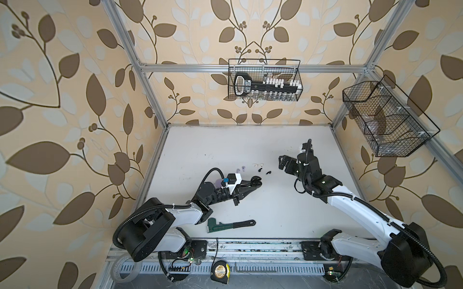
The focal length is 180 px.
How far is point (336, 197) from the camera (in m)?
0.536
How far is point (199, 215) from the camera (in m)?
0.622
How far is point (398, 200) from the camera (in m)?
0.769
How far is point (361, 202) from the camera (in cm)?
49.2
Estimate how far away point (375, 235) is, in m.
0.453
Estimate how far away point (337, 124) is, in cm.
121.7
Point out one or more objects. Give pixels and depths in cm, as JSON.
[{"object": "green pipe wrench", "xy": [212, 226], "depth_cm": 80.1}, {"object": "side wire basket", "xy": [382, 113], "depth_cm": 81.2}, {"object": "aluminium base rail", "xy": [240, 256], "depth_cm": 73.9}]
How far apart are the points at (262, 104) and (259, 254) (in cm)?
81.9
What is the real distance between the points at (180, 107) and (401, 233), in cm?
114.4
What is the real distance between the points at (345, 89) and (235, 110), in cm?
62.1
